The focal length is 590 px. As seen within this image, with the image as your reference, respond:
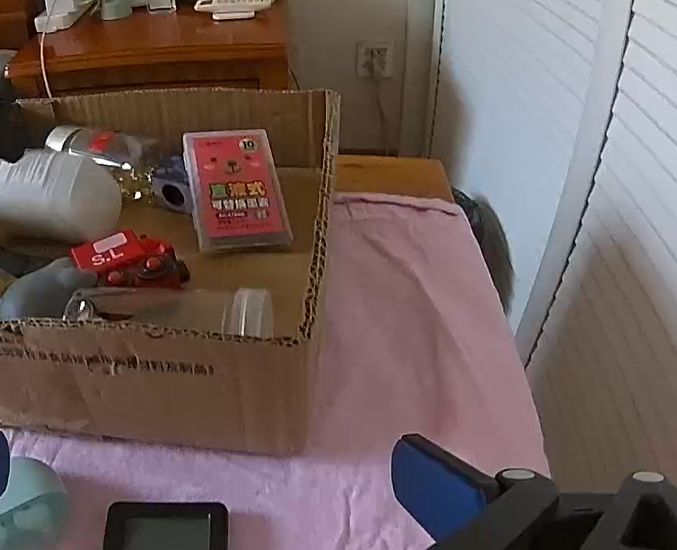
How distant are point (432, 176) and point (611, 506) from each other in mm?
394

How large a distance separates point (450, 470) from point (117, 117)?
376mm

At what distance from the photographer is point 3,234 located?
1.164 feet

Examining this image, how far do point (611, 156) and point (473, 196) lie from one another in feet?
1.798

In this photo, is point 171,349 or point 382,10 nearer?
point 171,349

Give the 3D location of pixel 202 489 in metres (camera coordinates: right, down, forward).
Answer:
(-0.057, 0.094, 0.244)

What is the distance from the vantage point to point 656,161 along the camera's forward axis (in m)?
0.436

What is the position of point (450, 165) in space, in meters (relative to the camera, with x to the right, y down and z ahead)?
(0.237, -0.223, 1.208)

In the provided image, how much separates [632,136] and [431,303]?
285mm

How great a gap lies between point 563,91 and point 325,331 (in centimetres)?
50.8

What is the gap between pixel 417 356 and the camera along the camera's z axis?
12.29 inches

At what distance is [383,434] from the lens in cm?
27.3

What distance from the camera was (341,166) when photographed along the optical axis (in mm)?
462

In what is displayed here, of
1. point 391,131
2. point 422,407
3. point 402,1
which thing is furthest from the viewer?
point 391,131

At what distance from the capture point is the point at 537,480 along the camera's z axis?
91 mm

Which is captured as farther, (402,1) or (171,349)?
(402,1)

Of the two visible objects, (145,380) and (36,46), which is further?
(36,46)

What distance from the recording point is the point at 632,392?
0.475 m

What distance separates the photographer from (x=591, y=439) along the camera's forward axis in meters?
0.545

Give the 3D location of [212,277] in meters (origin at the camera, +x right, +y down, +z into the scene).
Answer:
(-0.070, 0.001, 0.325)

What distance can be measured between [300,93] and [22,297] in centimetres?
23.5

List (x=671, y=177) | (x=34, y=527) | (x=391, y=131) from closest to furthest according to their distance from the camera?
1. (x=34, y=527)
2. (x=671, y=177)
3. (x=391, y=131)

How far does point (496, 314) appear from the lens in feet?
1.133
